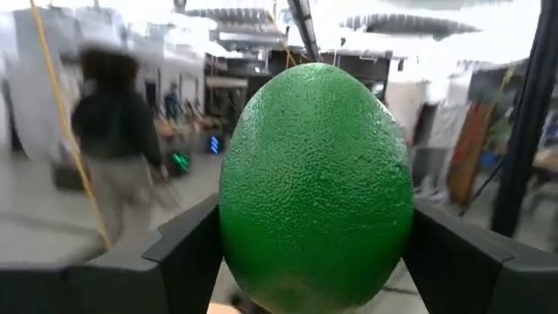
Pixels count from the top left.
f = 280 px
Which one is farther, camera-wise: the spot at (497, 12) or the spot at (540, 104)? the spot at (497, 12)
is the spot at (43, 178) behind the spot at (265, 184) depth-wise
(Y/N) Y
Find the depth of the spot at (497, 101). roughly 4.2 m
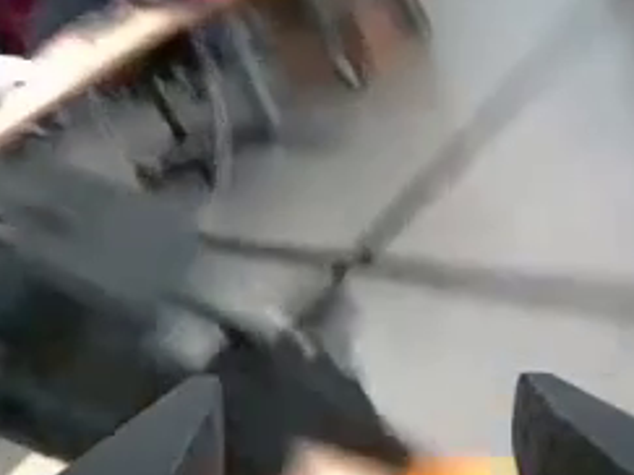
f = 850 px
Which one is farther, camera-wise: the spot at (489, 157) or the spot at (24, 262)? the spot at (489, 157)
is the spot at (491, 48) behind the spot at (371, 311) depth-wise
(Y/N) Y
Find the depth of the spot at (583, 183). roughly 2.5 m
